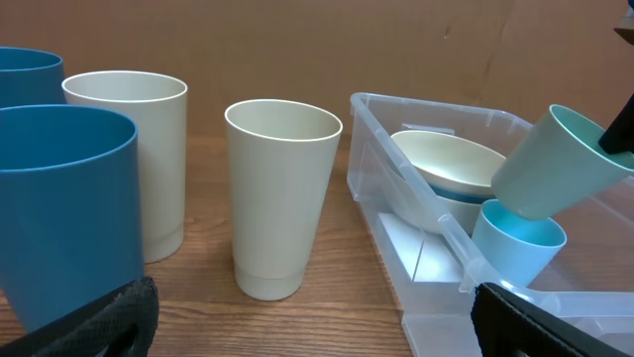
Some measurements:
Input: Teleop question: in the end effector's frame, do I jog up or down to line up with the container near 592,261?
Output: Down
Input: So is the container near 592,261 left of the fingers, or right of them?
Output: Right
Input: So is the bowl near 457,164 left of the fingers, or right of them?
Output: Right
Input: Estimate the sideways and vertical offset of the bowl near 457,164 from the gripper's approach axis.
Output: Right by 0.210 m / down by 0.121 m
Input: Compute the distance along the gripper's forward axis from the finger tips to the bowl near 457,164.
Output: 0.377 m
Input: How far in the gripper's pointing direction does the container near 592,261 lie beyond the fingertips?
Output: 0.226 m
